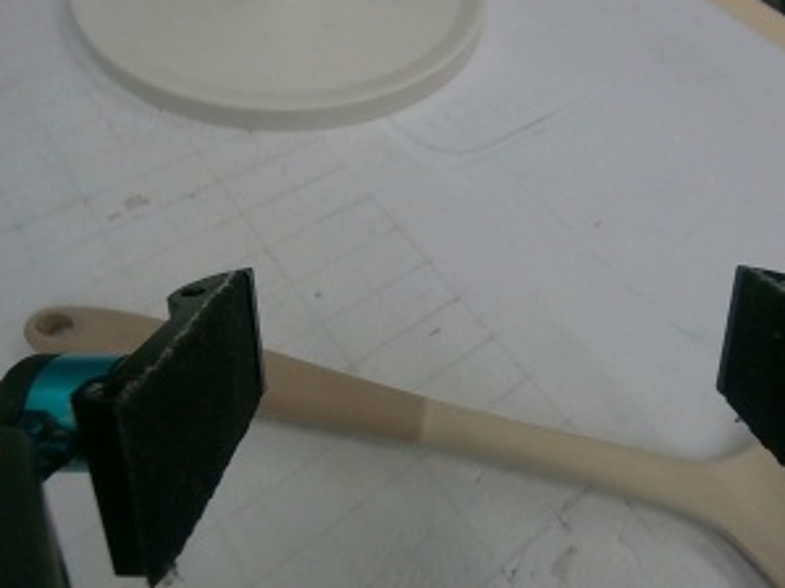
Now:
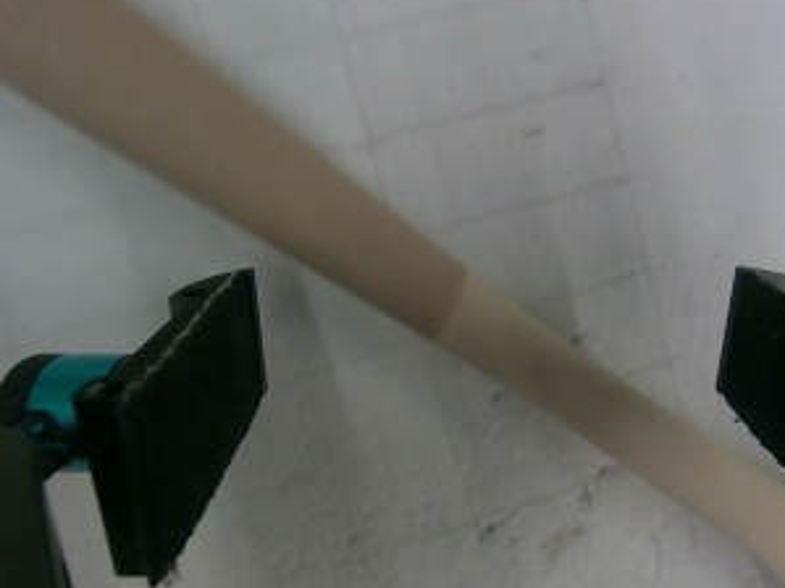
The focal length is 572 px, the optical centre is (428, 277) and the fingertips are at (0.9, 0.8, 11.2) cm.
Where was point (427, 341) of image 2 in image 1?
[415, 448]
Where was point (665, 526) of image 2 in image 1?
[625, 526]
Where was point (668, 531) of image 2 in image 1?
[628, 529]
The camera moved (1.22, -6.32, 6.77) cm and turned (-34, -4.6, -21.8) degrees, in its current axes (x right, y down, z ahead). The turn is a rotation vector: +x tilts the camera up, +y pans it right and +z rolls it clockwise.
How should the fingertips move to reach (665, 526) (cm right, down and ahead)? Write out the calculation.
Same point in image 1: (625, 526)
Lens distortion: small
Corrected for the turn = (625, 526) rotated by (34, 4.6, 21.8) degrees = (618, 240)
Parallax in y = 240 - 526 = -286 px
Pixels from centre = 240 - 277 = -37 px
Depth = (focal length * move down - pixels from centre * move ahead) / parallax = (572 * (-6.32) - (-37) * 6.77) / (-286) = (-3615.04 - (-250.49)) / (-286) = -3364.55 / (-286) = 11.8 cm
Right of the camera = (x - centre x) * depth / focal length = (665 - 428) * 11.8 / 572 = 4.9 cm
Down from the camera = (y - centre y) * depth / focal length = (526 - 277) * 11.8 / 572 = 5.1 cm
Offset = (right, down, depth) - fingertips = (4.9, 5.1, 11.8) - (0.9, 0.8, 11.2) = (4.0, 4.3, 0.6) cm
Is that point where the fingertips would close? no
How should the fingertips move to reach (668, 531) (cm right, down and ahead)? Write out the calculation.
Same point in image 1: (628, 529)
Lens distortion: small
Corrected for the turn = (628, 529) rotated by (34, 4.6, 21.8) degrees = (619, 243)
Parallax in y = 243 - 531 = -288 px
Pixels from centre = 243 - 277 = -34 px
Depth = (focal length * move down - pixels from centre * move ahead) / parallax = (572 * (-6.32) - (-34) * 6.77) / (-288) = (-3615.04 - (-230.18)) / (-288) = -3384.86 / (-288) = 11.8 cm
Right of the camera = (x - centre x) * depth / focal length = (668 - 428) * 11.8 / 572 = 5.0 cm
Down from the camera = (y - centre y) * depth / focal length = (531 - 277) * 11.8 / 572 = 5.2 cm
Offset = (right, down, depth) - fingertips = (5.0, 5.2, 11.8) - (0.9, 0.8, 11.2) = (4.1, 4.4, 0.6) cm
Is that point where the fingertips would close? no
